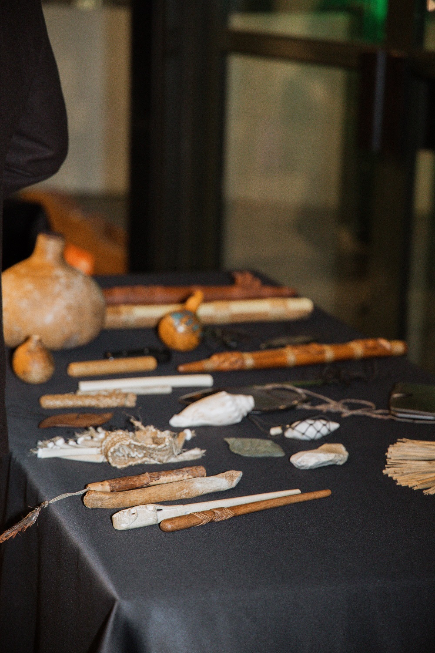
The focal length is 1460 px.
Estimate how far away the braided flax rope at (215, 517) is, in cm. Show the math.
Edge pixels: (190, 514), (234, 513)
Actual size ≈ 6.9 cm
Size in pixels = √((234 − 190)² + (514 − 513)²) = 44 px
Depth = focal length × actual size ÷ size in pixels = 1460 × 6.9 ÷ 44 = 229.0 cm
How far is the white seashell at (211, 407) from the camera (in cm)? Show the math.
Edge pixels: (175, 414), (251, 410)
Actual size ≈ 13.2 cm
Size in pixels = √((251 − 175)² + (414 − 410)²) = 76 px
Depth = focal length × actual size ÷ size in pixels = 1460 × 13.2 ÷ 76 = 253.6 cm
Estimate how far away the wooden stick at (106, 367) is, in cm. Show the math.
Edge pixels: (66, 370), (157, 362)
Actual size ≈ 17.2 cm
Size in pixels = √((157 − 66)² + (370 − 362)²) = 91 px
Depth = focal length × actual size ÷ size in pixels = 1460 × 17.2 ÷ 91 = 276.0 cm
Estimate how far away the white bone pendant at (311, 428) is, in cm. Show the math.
Edge pixels: (285, 429), (338, 427)
Actual size ≈ 9.1 cm
Size in pixels = √((338 − 285)² + (429 − 427)²) = 53 px
Depth = focal length × actual size ÷ size in pixels = 1460 × 9.1 ÷ 53 = 250.7 cm
